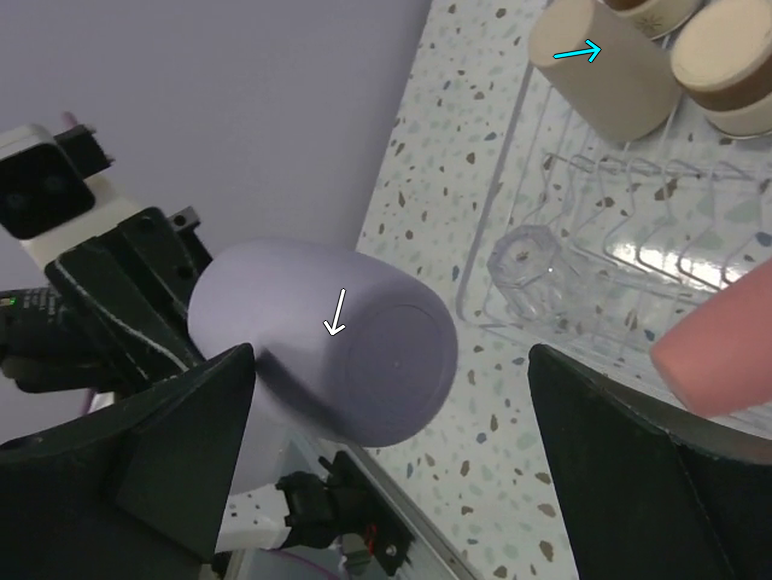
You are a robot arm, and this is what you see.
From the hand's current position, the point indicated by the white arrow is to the left.
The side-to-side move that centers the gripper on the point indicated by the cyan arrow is 16 cm to the right.
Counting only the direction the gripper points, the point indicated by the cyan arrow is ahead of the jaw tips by 30 cm.
